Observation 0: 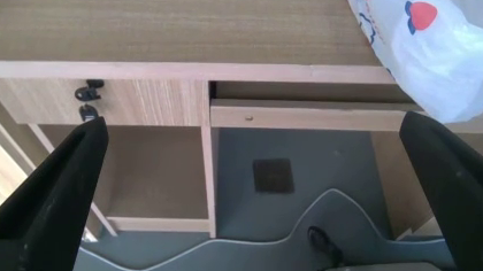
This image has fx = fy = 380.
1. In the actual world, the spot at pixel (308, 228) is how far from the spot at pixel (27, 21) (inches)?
33.9
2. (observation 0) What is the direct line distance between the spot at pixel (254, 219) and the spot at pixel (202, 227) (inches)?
6.0
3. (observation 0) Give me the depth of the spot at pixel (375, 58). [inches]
18.2
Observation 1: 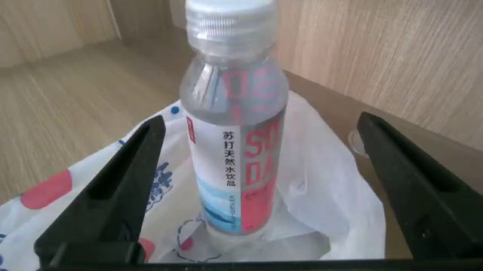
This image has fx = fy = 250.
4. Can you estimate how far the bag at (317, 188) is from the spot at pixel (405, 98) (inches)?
9.0
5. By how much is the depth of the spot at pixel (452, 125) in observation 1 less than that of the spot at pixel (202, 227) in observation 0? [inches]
27.9
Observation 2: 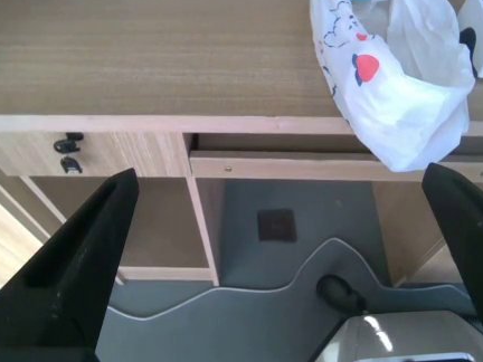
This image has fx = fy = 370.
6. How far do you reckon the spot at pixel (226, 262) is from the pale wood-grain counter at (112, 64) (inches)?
28.1
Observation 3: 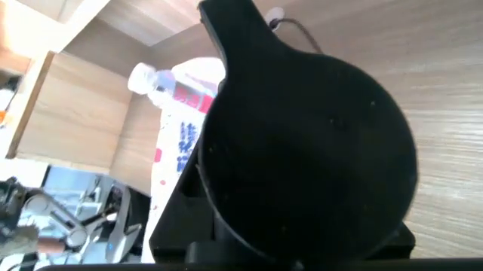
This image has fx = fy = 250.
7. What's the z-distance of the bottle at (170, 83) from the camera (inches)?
14.0
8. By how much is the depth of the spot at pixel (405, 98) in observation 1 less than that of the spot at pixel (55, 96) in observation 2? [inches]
5.3
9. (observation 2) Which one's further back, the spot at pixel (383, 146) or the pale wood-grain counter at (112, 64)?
pale wood-grain counter at (112, 64)
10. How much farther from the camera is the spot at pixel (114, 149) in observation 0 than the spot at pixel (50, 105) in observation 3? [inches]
12.9
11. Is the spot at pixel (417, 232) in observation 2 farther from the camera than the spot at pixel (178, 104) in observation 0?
yes
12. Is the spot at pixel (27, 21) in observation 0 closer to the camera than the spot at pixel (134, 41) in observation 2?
yes
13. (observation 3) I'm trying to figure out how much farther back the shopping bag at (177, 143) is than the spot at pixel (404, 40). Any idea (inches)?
5.2
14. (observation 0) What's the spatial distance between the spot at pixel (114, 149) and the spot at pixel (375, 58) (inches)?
31.3
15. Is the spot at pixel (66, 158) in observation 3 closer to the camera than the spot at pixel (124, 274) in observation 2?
yes
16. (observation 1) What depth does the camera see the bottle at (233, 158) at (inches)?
4.8
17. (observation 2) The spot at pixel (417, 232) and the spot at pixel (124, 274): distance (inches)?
30.3
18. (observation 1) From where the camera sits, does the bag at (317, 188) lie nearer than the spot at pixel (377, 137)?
no
